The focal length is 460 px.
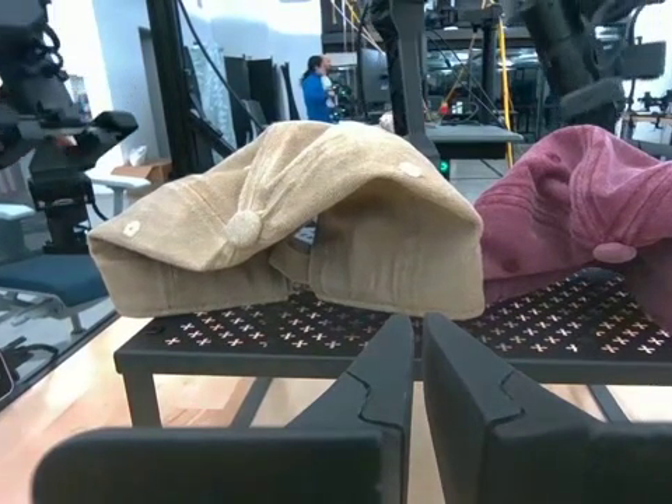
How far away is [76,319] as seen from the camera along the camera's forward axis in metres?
1.621

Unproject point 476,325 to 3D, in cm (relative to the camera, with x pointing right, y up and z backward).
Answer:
(7.3, -3.8, -23.0)

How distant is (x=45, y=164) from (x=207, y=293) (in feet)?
2.101

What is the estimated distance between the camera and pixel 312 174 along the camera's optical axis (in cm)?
18.6

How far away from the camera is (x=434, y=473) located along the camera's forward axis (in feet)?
1.023

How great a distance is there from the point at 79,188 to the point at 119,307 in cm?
61.5

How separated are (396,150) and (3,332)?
6.440 ft

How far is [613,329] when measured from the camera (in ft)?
0.705

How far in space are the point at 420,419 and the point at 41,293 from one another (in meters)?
1.546

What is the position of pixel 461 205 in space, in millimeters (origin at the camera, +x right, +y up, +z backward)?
(50, 19, -178)

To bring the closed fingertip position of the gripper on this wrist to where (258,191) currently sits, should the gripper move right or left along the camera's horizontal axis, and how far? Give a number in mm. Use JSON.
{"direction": "left", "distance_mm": 54}

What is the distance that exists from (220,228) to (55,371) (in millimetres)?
359

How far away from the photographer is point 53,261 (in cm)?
170.6

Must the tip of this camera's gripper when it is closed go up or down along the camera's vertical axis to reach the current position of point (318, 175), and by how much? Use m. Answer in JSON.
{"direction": "up", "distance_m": 0.050}

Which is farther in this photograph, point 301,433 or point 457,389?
point 457,389

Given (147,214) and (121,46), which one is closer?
(147,214)

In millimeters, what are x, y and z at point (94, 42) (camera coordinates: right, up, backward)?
(-1843, 1607, -3641)

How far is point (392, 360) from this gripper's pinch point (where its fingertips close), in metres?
0.032

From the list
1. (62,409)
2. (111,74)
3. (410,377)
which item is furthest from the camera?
(111,74)

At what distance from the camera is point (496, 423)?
6.0 centimetres

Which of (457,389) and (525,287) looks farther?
(525,287)

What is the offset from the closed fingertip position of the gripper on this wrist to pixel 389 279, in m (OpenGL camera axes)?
(0.005, 0.006, -0.103)

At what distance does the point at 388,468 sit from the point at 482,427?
0.116 feet

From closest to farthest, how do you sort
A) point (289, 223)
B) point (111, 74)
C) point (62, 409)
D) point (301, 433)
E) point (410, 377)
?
point (301, 433) < point (410, 377) < point (289, 223) < point (62, 409) < point (111, 74)

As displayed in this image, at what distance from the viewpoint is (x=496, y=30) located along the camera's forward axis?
1.406 metres

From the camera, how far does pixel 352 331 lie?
0.232 m

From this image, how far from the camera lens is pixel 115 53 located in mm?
3772
